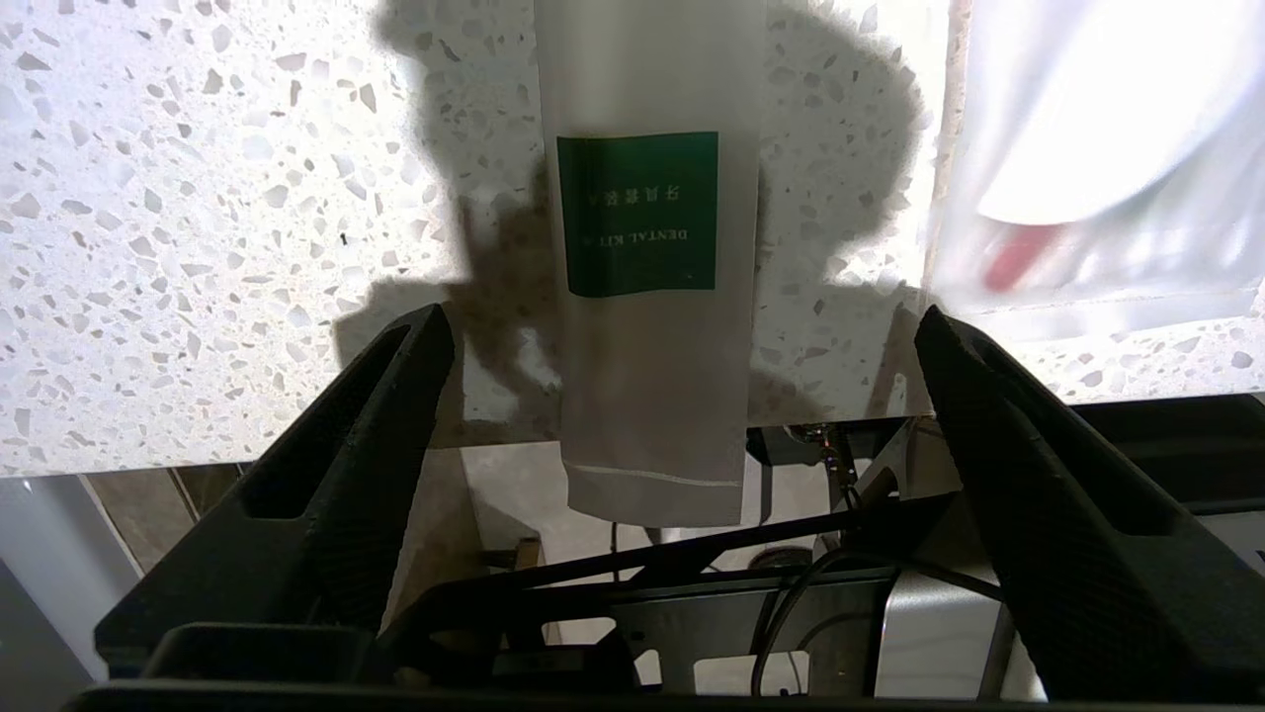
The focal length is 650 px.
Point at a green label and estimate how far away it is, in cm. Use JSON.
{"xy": [642, 213], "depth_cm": 11.3}
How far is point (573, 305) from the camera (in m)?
0.124
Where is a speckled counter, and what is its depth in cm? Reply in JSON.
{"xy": [197, 197], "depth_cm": 12.2}
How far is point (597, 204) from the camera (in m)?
0.111
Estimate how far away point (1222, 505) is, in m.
0.283
